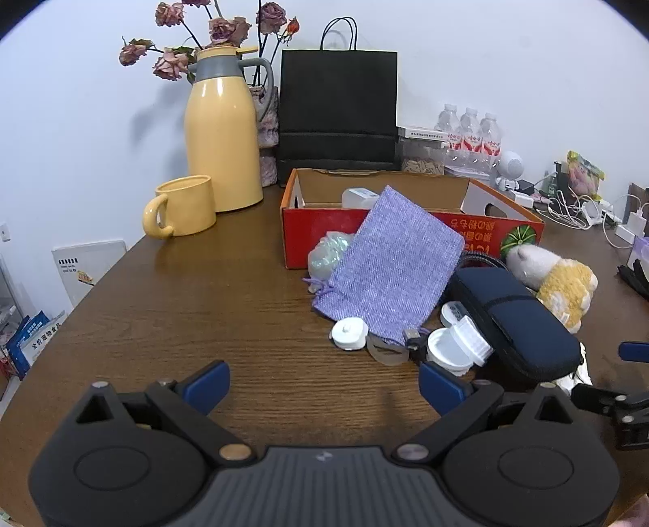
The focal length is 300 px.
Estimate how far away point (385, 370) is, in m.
0.213
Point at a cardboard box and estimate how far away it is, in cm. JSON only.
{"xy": [487, 218], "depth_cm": 30.0}
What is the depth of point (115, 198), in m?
0.741
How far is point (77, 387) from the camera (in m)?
0.181
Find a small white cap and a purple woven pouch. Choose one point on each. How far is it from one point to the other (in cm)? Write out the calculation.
Small white cap: pixel (350, 332), depth ≈ 23.0 cm
Purple woven pouch: pixel (395, 269), depth ≈ 26.6 cm
Offset across the image ≈ 6.7 cm
Depth offset = 26.6 − 23.0 = 3.6 cm
Distance = √(offset across the image² + depth offset²) = √(6.7² + 3.6²) = 7.6 cm
